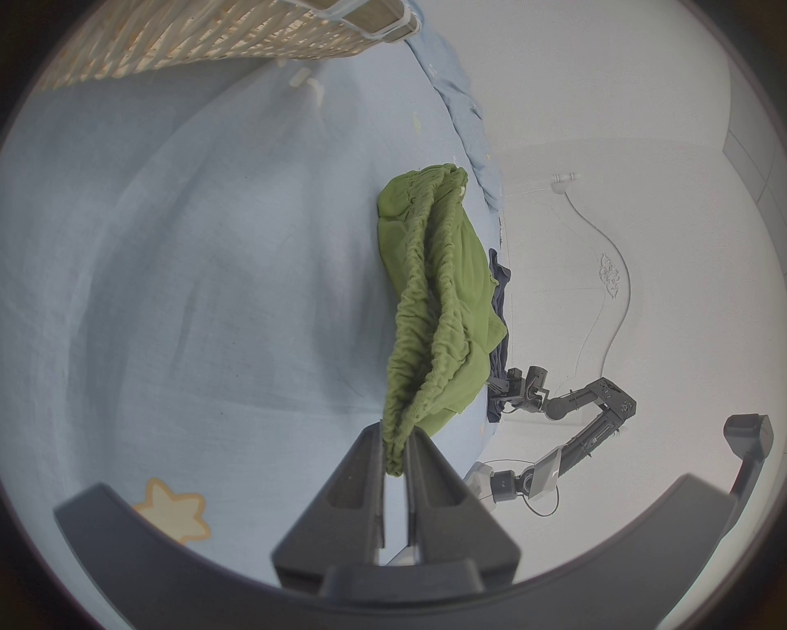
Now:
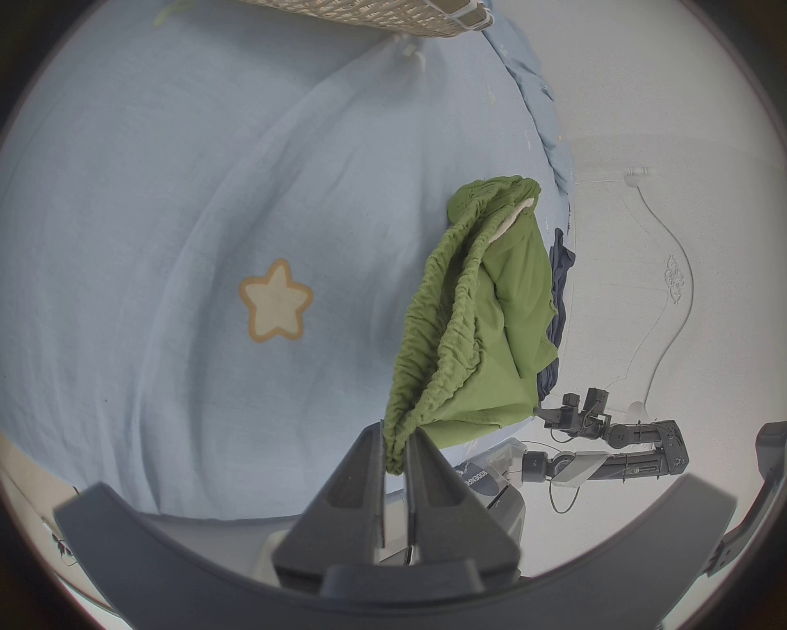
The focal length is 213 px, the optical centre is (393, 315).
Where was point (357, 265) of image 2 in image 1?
[245, 441]
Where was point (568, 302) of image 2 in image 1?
[508, 315]
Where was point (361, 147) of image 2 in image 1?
[213, 265]
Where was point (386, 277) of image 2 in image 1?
[288, 433]
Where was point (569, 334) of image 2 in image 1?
[514, 343]
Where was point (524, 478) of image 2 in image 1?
[496, 499]
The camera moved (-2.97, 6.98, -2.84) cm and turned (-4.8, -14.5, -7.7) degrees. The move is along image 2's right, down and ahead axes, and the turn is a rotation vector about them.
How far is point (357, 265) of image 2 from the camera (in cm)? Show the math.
In image 1: (245, 441)
Lens distortion: too large to triangulate
Depth by eye ≈ 12.1 cm
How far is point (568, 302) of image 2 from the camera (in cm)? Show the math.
In image 1: (508, 315)
Lens distortion: too large to triangulate
Depth by eye ≈ 82.9 cm
